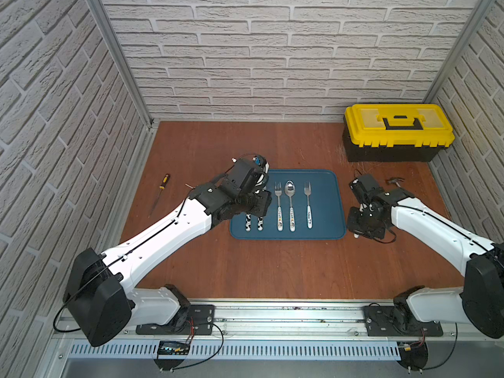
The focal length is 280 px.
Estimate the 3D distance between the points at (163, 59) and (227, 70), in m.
0.233
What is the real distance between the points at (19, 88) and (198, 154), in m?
0.595
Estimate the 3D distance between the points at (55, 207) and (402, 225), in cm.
84.4
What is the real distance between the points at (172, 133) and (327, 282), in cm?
84.8
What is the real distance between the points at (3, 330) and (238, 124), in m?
0.911
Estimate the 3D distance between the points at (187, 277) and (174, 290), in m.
0.154
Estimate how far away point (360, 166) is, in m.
1.089
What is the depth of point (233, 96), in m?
1.160
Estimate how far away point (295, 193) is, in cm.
99.3
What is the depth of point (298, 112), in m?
1.233
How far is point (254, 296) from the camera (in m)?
0.800
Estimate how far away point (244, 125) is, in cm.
121.9
